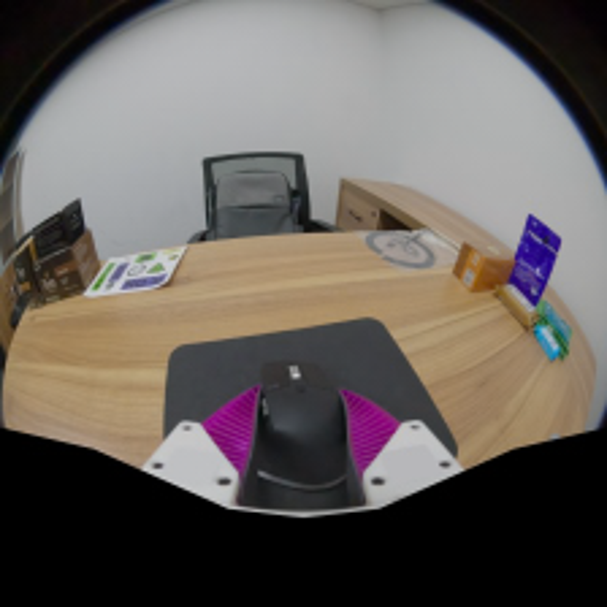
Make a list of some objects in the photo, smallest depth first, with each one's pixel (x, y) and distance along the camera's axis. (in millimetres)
- black mouse pad: [356, 356]; 244 mm
- orange box: [478, 272]; 343 mm
- white printed paper: [142, 272]; 347 mm
- black office chair: [247, 193]; 751 mm
- wooden drawer cabinet: [356, 212]; 1077 mm

